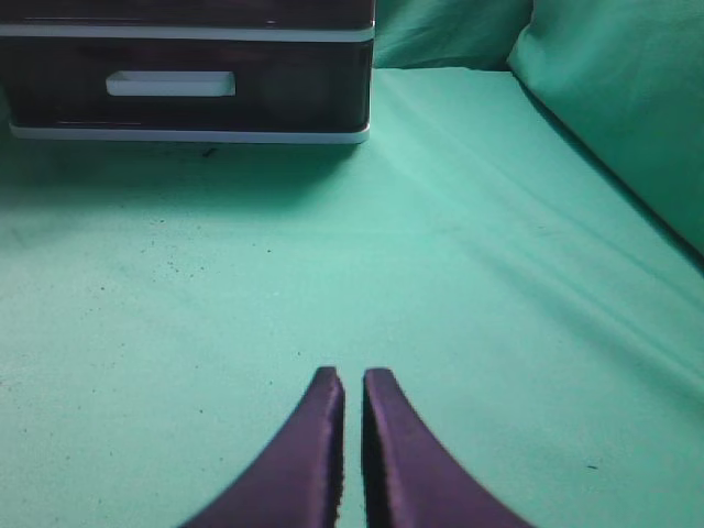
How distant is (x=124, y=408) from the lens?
0.270 meters

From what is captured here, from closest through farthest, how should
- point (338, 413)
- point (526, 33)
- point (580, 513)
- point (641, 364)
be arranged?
point (338, 413) → point (580, 513) → point (641, 364) → point (526, 33)

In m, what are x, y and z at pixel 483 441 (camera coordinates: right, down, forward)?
(0.061, 0.094, 0.258)

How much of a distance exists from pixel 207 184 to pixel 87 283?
5.08 inches

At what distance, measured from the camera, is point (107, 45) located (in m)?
0.442

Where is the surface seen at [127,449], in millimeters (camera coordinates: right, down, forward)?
(-106, 95, 253)

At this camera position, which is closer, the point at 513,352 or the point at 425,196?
the point at 513,352

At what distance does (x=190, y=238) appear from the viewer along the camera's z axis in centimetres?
38.0

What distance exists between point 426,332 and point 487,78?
408 mm

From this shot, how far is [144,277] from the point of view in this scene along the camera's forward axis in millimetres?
348

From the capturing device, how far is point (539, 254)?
36.7 cm

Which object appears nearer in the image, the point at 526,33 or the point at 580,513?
the point at 580,513

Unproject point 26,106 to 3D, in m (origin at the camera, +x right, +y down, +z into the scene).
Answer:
(-0.288, -0.122, 0.479)

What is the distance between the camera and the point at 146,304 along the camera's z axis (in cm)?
32.9

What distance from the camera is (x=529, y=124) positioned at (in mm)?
525

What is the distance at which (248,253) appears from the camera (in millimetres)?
367

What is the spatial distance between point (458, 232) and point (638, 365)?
0.143 m

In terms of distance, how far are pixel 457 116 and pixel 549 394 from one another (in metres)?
0.336

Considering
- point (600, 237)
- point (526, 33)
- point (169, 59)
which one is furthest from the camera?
point (526, 33)

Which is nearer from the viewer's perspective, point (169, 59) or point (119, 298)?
point (119, 298)

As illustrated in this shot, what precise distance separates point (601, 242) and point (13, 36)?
0.482 meters

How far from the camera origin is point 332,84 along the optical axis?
0.464 m

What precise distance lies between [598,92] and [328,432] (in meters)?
0.446
